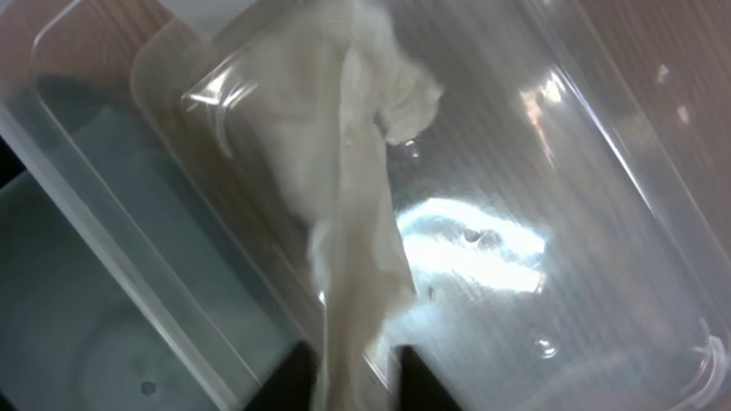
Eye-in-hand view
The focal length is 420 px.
Operator: What's the camera's distance to the spot at pixel (110, 106)? I need it in metres.
Robot: 0.199m
Operator: From where this photo was taken, how far away is the spot at pixel (227, 233)? I need it in metres.
Robot: 0.208m
Operator: Depth reading at the spot at pixel (659, 257)? I need it in metres.
Robot: 0.215m
Operator: Along the viewing direction, how far away is the spot at pixel (575, 402)? I need it in metres.
Robot: 0.222m
Operator: Compute the depth of the spot at pixel (670, 292) in camera coordinates. I need it in metres.
Robot: 0.217m
Operator: In this photo, does the spot at pixel (331, 106) lie less than 0.3m from the point the shot was taken from?
Robot: Yes
